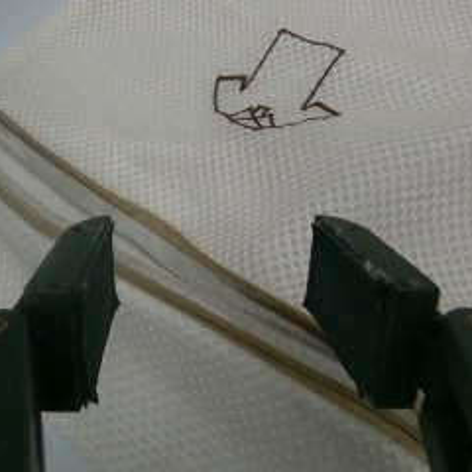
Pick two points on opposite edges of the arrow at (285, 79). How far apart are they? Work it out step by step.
Physical span ≈ 5.0 cm
Opposite edges: (218, 75), (324, 82)
Span in the image = √((324 - 218)² + (82 - 75)²) = 106 px
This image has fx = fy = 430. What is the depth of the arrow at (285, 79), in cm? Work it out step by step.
Distance = focal length · physical span / span in the image = 430 · 5.0 / 106 = 20.3 cm
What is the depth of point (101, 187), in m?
0.18
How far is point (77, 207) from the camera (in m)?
0.18
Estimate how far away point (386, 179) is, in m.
0.16
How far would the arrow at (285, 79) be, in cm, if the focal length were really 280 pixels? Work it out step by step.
Distance = focal length · physical span / span in the image = 280 · 5.0 / 106 = 13.2 cm
